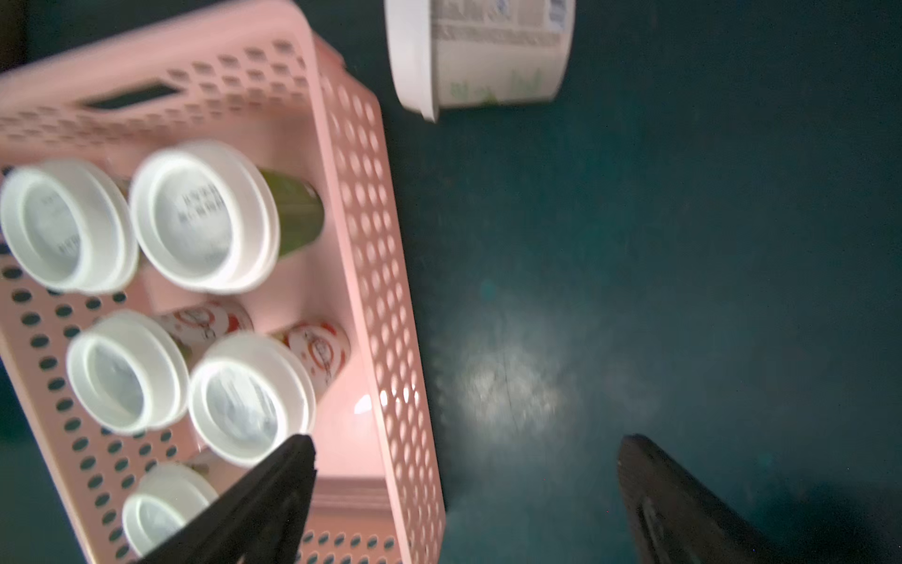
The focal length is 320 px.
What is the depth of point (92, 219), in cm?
17.0
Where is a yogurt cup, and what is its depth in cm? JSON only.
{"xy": [471, 51], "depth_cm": 14.7}
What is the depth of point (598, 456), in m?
0.229
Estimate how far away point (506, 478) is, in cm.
24.6
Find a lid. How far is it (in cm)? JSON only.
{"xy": [127, 369], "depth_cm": 19.4}
